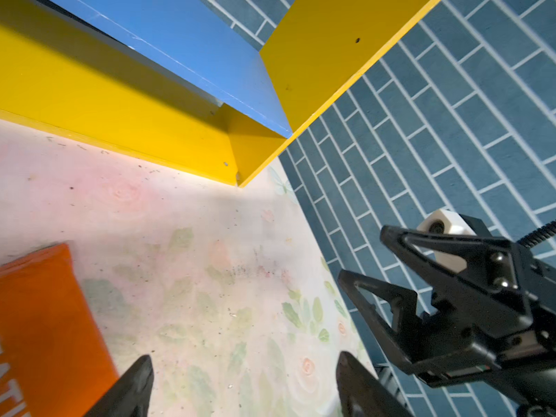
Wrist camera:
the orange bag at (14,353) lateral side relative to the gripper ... left
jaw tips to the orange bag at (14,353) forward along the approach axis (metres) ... 0.042
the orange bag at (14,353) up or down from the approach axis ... down
